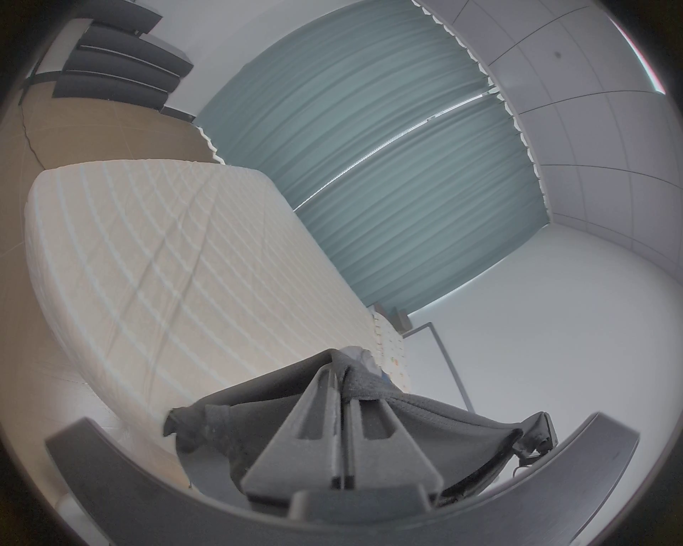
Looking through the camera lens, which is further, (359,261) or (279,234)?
(359,261)

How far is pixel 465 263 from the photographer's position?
1.794 metres

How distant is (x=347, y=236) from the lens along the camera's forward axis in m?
1.782

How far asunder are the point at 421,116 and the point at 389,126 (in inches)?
12.84

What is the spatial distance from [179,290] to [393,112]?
76.85 inches

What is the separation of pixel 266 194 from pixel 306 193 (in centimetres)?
59.4

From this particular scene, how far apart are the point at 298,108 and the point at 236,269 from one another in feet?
5.495

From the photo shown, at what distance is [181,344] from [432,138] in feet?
6.898

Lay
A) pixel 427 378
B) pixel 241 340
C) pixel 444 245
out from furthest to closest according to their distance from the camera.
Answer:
1. pixel 444 245
2. pixel 427 378
3. pixel 241 340

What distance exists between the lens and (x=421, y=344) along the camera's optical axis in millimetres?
1586

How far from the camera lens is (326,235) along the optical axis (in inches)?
70.62

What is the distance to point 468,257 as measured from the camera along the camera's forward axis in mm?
1766

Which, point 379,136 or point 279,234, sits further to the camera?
point 379,136

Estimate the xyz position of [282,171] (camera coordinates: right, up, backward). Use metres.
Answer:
(-0.552, 0.954, -1.565)

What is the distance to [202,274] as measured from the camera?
446 millimetres

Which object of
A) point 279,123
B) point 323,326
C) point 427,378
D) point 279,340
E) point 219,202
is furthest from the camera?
point 279,123

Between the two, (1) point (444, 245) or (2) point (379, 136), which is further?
(1) point (444, 245)

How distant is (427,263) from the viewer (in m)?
1.834

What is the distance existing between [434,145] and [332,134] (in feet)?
3.059

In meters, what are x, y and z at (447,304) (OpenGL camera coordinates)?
(1.152, -0.339, -1.807)

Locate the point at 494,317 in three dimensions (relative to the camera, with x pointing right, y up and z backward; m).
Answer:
(1.339, -0.389, -1.297)

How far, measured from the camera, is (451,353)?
1.319 metres

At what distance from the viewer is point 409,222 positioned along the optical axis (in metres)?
1.678
